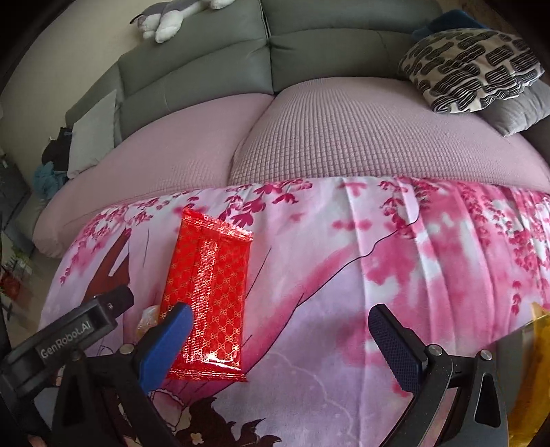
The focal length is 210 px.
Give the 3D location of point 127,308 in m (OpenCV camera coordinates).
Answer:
(-0.115, 0.050, 0.124)

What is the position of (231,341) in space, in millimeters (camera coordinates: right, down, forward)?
(-30, 62, 120)

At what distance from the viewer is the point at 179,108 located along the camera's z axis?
0.637m

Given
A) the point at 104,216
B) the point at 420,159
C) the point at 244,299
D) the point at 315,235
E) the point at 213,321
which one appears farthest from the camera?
the point at 104,216

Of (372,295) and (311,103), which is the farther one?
(311,103)

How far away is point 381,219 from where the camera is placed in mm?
161

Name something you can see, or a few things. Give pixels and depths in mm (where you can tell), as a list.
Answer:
- grey sofa (309, 45)
- patterned cushion (471, 69)
- pink seat cover (343, 137): 248 mm
- flat red snack packet (208, 295): 125 mm
- pink flowered cloth (343, 292): 132 mm
- plush toy (171, 17)

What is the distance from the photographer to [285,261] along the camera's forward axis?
6.11 inches

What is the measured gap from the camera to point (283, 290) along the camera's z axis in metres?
0.142

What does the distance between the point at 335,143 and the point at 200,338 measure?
0.847 ft

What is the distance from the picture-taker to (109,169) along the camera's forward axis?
455mm

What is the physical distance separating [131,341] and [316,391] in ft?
0.485

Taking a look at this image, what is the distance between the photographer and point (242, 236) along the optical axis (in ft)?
0.549

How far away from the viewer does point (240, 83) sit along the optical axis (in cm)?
59.0

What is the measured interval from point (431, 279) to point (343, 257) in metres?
0.069

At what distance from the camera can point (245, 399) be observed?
0.336ft

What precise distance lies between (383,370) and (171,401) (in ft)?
0.468

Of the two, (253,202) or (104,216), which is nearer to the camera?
(253,202)
